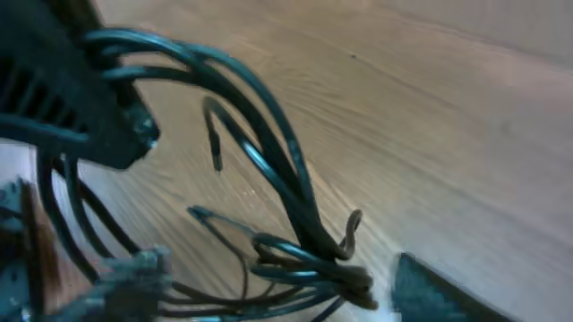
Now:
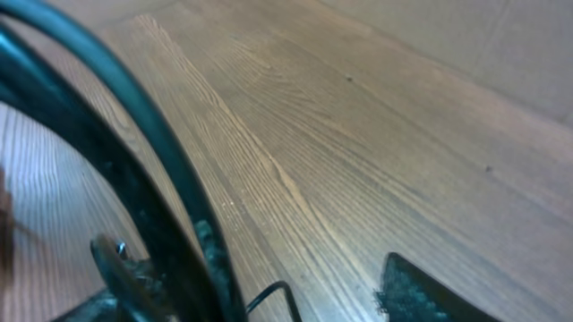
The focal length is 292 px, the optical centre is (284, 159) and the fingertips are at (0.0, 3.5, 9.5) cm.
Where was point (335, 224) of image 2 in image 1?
[356, 200]
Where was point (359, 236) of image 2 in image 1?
[382, 208]
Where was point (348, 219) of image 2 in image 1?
[369, 194]
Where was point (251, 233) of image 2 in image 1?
[276, 218]
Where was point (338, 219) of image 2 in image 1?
[360, 195]
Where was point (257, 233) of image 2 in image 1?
[282, 219]
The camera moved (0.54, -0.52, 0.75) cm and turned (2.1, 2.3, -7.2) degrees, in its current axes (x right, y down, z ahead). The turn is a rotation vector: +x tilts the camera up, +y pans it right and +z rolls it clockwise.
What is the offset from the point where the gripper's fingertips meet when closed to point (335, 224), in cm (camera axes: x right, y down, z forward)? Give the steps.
In image 1: (356, 200)
Lens distortion: small
With the camera's turn undone = (356, 200) rotated by (-2.1, -2.3, 7.2) degrees = (338, 219)
Disparity in y = 219 − 224 = -5 px, too small to triangulate
Depth ≈ 34.7 cm
Right of the camera = (x − centre x) × depth / focal length = (335 − 284) × 34.7 / 292 = 6.1 cm
Down from the camera = (y − centre y) × depth / focal length = (224 − 159) × 34.7 / 292 = 7.7 cm
Offset = (right, down, depth) − fingertips = (6.1, 7.7, 34.7) − (0.0, 3.5, 9.5) = (6.1, 4.2, 25.2) cm
Would the fingertips close on that exact spot? no
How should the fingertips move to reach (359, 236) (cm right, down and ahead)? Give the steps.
In image 1: (382, 208)
Lens distortion: small
With the camera's turn undone = (382, 208) rotated by (-2.1, -2.3, 7.2) degrees = (362, 230)
Disparity in y = 230 − 236 = -6 px, too small to triangulate
Depth ≈ 33.4 cm
Right of the camera ≈ 8.7 cm
Down from the camera ≈ 8.9 cm
Offset = (right, down, depth) − fingertips = (8.7, 8.9, 33.4) − (0.0, 3.5, 9.5) = (8.7, 5.4, 23.9) cm
Would the fingertips close on that exact spot? no
